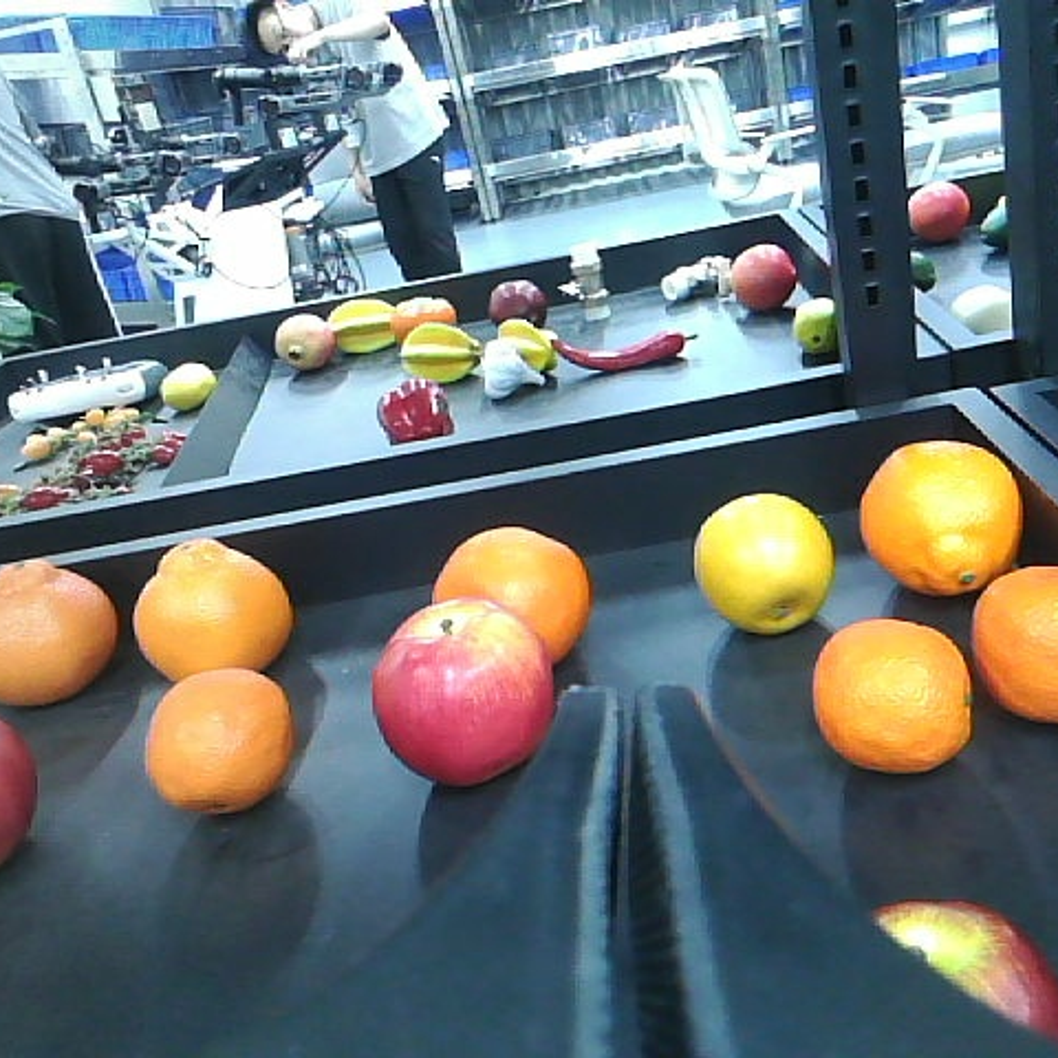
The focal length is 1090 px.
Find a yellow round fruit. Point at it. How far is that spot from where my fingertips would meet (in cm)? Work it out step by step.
Where the fingertips would meet: at (622, 776), depth ≈ 12.0 cm
Yellow round fruit: at (763, 563), depth ≈ 64.5 cm
Ahead = object depth - fingertip depth = 64.5 - 12.0 = 52.5 cm
Right of the fingertips ≈ 8.3 cm
Down from the fingertips ≈ 0.5 cm
Total distance = √(ahead² + right² + down²) = √(52.5² + 8.3² + 0.5²) = 53.2 cm
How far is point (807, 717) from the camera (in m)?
0.596
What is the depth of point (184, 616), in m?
0.712
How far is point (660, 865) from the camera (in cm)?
8.6
